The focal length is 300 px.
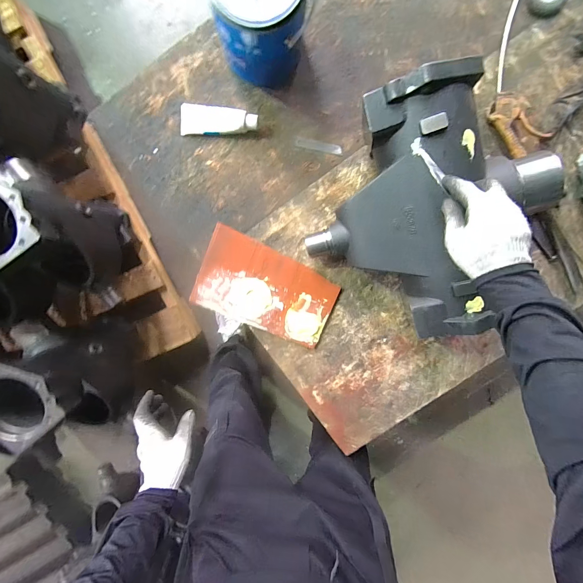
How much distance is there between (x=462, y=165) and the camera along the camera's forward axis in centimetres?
45.1

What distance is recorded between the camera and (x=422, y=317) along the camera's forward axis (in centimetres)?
51.8

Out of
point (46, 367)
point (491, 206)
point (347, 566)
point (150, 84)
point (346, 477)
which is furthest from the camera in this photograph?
point (46, 367)

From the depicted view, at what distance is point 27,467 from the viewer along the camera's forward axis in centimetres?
118.4

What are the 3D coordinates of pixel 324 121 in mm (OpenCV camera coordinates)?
(68, -343, 600)

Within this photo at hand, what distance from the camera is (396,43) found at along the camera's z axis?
583 mm

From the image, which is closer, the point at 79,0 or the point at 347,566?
the point at 347,566

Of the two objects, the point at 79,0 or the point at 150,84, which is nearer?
the point at 150,84

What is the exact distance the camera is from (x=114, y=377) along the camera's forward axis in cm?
101.4

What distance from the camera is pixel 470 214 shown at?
36.1cm

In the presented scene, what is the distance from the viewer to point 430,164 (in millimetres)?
424

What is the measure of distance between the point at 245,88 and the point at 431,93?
34.8 cm

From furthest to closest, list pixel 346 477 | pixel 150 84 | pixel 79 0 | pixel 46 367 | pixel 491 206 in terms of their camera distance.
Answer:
pixel 79 0
pixel 46 367
pixel 346 477
pixel 150 84
pixel 491 206

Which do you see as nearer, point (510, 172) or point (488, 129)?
point (510, 172)

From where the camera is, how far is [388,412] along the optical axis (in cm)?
70.9

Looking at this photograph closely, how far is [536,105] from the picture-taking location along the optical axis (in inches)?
24.46

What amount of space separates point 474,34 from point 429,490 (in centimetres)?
158.1

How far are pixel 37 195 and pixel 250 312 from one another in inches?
19.49

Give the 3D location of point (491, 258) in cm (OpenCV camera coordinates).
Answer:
(22.8, -3.8, 33.8)

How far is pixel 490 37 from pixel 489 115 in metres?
0.15

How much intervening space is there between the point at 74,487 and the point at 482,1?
203.1cm

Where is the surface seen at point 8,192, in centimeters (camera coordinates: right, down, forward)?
(-54.0, -19.0, 56.7)

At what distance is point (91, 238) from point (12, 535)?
139.1 centimetres
